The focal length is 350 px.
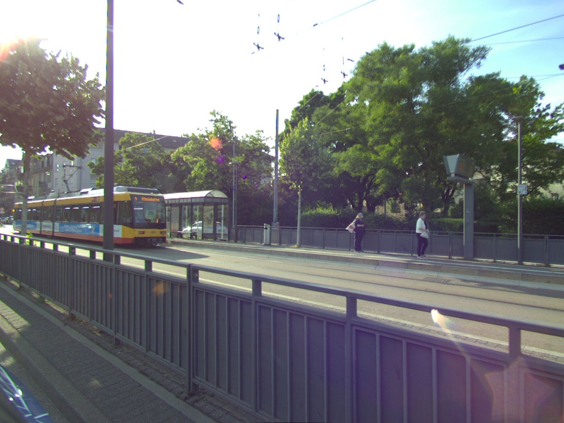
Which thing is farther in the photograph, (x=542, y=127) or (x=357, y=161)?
(x=542, y=127)

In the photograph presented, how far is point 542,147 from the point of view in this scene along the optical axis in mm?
31772

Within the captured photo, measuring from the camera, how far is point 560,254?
1035cm

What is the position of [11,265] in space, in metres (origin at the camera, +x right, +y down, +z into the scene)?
(-5.27, 1.02, 7.01)

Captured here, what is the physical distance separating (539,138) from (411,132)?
2146 centimetres

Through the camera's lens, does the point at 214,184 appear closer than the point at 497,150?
No

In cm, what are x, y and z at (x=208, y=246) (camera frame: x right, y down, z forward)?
(-371, 171, 1793)

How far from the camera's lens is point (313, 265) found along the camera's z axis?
12615mm

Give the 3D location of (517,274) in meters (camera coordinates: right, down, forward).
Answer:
(5.97, 1.56, 8.76)

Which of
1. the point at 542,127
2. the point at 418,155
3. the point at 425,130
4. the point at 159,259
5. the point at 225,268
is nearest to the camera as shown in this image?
the point at 225,268

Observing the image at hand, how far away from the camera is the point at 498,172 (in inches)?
1262

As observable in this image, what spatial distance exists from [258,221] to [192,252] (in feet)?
50.0

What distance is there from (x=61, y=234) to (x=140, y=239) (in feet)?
34.1

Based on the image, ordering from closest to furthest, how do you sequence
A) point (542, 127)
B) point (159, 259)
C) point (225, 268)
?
point (225, 268) < point (159, 259) < point (542, 127)

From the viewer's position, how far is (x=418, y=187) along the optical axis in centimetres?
2008

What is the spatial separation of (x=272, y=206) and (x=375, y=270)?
2378 cm

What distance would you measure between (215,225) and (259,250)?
303 inches

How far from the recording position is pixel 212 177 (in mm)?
37342

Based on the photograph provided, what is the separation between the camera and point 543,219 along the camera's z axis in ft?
59.9

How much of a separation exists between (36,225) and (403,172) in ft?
96.7

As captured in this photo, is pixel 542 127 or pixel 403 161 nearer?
pixel 403 161

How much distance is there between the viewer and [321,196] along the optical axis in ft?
118

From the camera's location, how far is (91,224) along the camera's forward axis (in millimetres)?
21499
